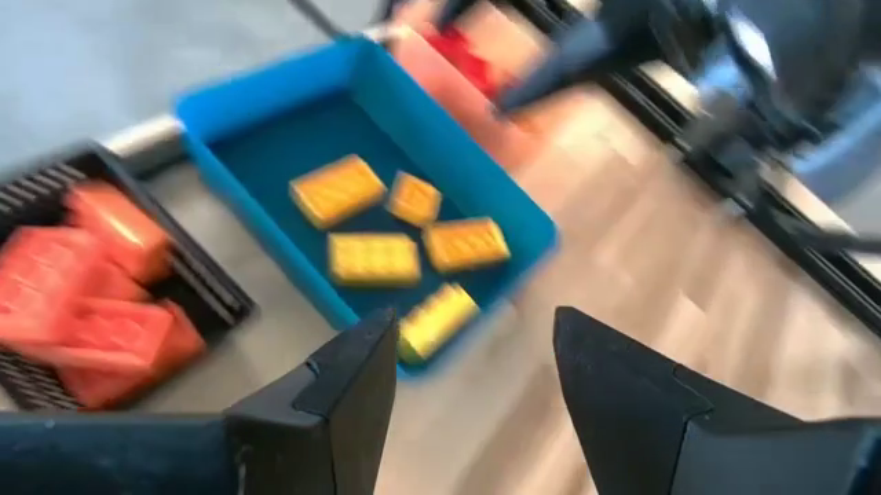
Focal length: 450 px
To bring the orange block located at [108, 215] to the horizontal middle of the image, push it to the right.
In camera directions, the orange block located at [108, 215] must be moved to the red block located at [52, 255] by 0.009 meters to the left, 0.024 meters down and 0.028 meters back.
